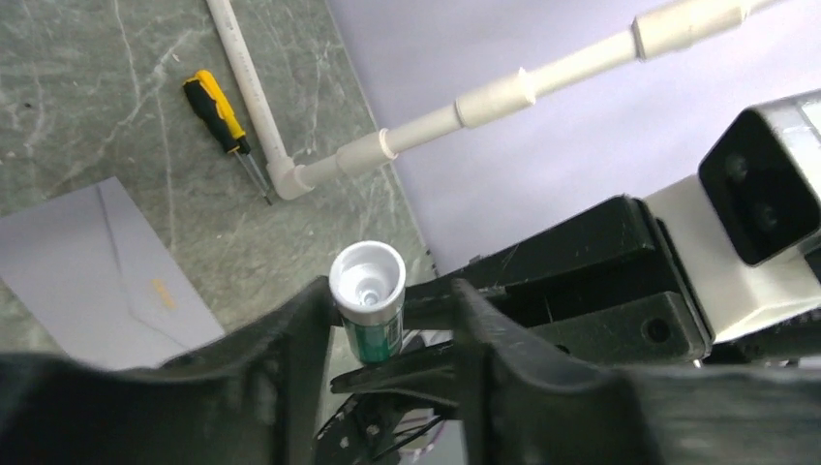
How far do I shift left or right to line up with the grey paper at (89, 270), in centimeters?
25.6 cm to the left.
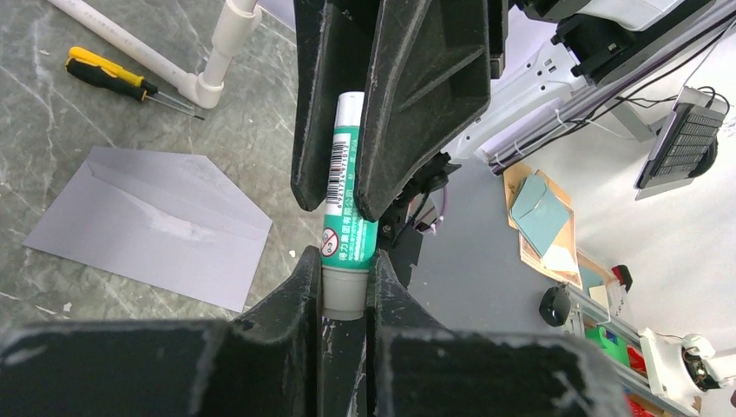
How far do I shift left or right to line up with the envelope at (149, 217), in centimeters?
24.6 cm to the left.
